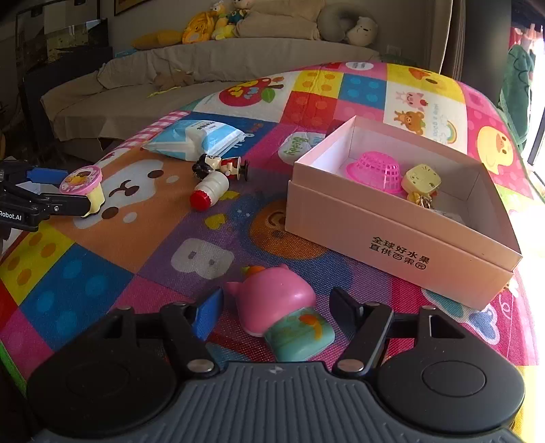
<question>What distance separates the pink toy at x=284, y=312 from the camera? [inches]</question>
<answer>4.7 in</answer>
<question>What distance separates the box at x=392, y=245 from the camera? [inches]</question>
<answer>6.9 in</answer>
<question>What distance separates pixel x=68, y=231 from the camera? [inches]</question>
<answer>8.3 in</answer>
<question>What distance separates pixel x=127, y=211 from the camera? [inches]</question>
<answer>9.5 in</answer>
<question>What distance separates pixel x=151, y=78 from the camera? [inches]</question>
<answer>56.3 in</answer>
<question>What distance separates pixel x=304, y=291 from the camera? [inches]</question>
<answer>5.0 in</answer>
